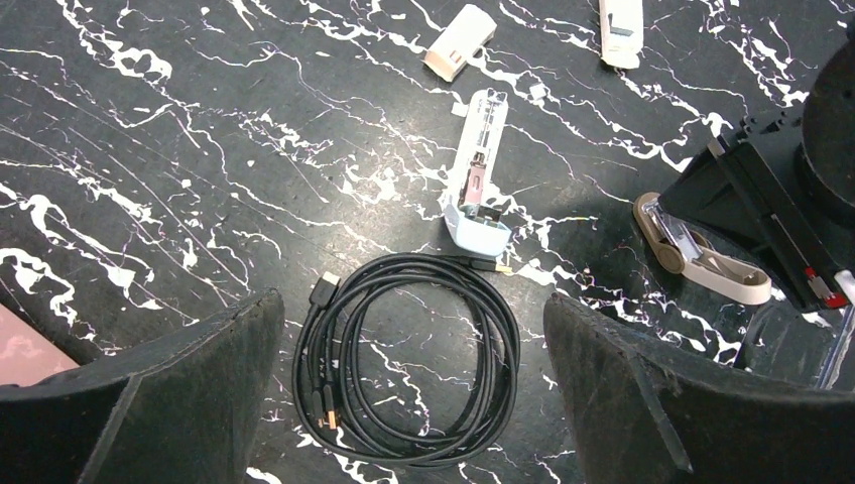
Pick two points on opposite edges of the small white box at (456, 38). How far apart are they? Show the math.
Actual size: about 2.8 cm
Edges: (446, 29), (473, 54)
Apparent size = sqrt((473 - 446)^2 + (54 - 29)^2) = 37 px
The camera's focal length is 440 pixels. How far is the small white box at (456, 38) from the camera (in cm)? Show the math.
Distance from the camera = focal length * actual size / apparent size = 440 * 2.8 / 37 = 33.3 cm
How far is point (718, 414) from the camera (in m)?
0.063
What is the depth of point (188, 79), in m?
0.327
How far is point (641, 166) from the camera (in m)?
0.361
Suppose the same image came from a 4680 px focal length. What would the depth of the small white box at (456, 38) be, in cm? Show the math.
Distance from the camera = focal length * actual size / apparent size = 4680 * 2.8 / 37 = 354.2 cm
